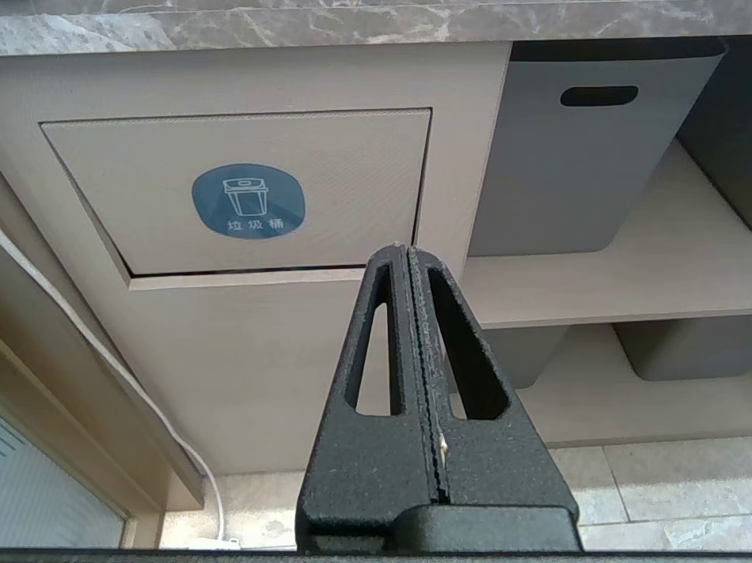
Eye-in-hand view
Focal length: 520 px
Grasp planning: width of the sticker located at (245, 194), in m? 0.099 meters
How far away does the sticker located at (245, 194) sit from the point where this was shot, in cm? 46.4 centimeters
